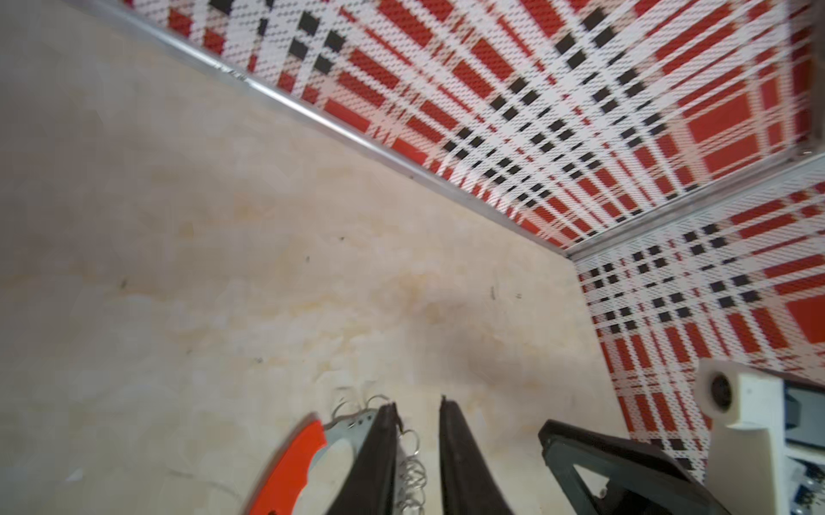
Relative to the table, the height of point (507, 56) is 0.180 m.
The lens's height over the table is 0.265 m.
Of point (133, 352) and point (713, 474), point (133, 352) is lower.
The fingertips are 0.181 m off the table.
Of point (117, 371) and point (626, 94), point (626, 94) is higher.
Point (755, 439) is 0.236 m above the table.
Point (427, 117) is 0.051 m above the table.
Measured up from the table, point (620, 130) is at 0.226 m.
